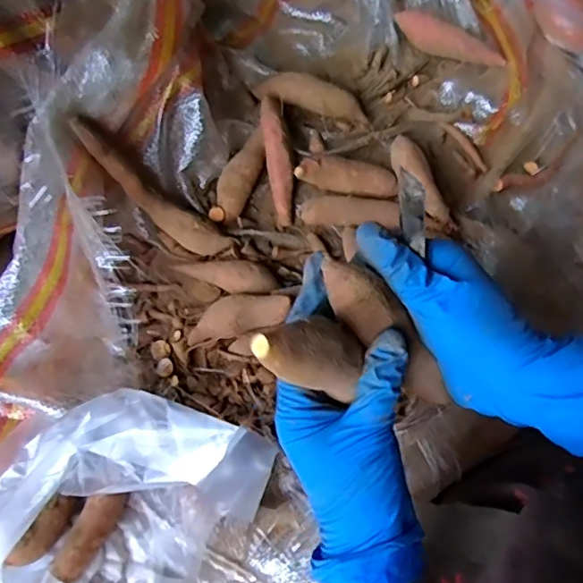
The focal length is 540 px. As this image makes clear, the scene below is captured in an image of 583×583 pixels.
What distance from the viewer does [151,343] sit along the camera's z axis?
1.564 ft

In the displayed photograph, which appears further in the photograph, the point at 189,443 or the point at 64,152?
the point at 64,152

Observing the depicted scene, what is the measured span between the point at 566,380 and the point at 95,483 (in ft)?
0.978

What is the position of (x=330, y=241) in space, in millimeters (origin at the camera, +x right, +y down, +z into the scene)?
(37, -47, 509)

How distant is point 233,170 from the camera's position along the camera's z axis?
504 mm

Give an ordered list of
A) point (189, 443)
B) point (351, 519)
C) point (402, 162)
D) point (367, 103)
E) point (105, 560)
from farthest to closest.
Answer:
point (367, 103)
point (402, 162)
point (105, 560)
point (189, 443)
point (351, 519)

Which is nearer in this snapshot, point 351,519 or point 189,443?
point 351,519

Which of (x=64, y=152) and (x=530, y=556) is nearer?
(x=530, y=556)

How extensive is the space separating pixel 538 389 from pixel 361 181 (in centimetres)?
28.2

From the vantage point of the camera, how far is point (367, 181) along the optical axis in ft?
1.656

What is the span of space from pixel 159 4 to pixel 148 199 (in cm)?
15.7

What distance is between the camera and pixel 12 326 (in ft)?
1.350

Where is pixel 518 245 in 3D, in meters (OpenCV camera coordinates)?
(0.192, -0.039, 0.459)

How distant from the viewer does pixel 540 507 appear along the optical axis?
23.6 cm

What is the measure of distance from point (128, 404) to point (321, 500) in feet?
0.457

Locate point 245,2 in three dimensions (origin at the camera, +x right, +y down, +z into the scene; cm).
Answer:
(-4.9, -30.7, 57.6)

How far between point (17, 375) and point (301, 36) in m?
0.427

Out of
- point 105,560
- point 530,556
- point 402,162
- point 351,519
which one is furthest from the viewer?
point 402,162

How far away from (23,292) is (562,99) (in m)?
0.522

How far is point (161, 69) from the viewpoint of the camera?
17.08 inches

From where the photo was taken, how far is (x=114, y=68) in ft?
1.375

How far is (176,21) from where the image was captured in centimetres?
44.6

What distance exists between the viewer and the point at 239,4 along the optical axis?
57.6 centimetres
